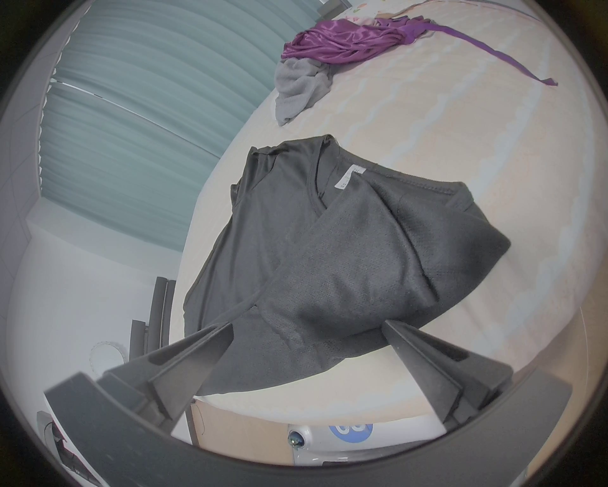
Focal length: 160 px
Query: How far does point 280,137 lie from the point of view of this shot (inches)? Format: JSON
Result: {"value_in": 12.9}
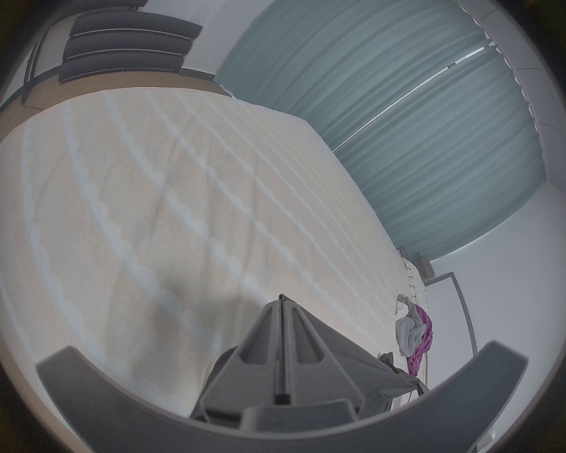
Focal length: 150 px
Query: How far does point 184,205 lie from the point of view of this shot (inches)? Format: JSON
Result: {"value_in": 6.4}
